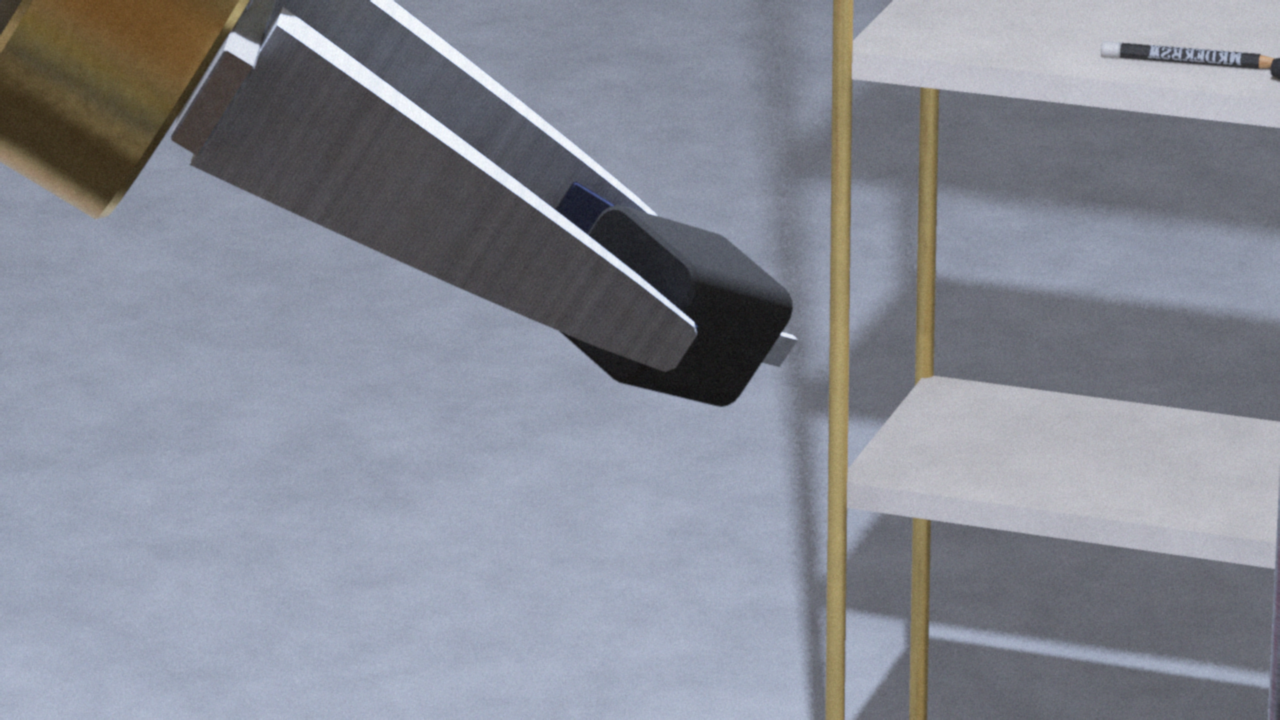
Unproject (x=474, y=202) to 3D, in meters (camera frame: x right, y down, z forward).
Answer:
(-0.029, -0.027, 0.886)

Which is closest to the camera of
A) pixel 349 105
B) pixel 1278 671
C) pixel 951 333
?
pixel 349 105

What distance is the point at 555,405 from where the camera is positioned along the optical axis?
3.534 meters

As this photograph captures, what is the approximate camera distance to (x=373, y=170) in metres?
0.882

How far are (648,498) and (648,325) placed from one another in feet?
8.167

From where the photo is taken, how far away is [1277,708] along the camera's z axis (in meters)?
1.301

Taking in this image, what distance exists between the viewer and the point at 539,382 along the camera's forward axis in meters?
3.572

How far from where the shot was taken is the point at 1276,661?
4.255 feet

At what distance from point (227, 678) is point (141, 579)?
0.160 meters

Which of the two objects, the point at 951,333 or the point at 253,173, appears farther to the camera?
the point at 951,333

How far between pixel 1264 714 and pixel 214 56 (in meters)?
2.268

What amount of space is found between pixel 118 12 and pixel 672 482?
2544 millimetres

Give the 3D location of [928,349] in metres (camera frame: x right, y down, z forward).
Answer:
(0.164, -0.006, 2.888)

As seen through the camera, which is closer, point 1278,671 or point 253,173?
point 253,173

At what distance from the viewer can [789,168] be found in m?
3.973

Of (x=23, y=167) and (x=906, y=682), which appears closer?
(x=23, y=167)

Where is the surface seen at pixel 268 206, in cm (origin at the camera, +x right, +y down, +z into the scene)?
(-28.5, -11.8, 390.0)

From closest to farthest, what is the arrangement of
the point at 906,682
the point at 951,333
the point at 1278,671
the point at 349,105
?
the point at 349,105 < the point at 1278,671 < the point at 906,682 < the point at 951,333

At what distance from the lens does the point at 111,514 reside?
336.5cm

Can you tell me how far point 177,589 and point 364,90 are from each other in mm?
2399

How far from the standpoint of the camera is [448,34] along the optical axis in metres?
4.279

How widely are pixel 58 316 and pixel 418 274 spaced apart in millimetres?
271

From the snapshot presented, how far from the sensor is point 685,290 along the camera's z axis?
0.903 m
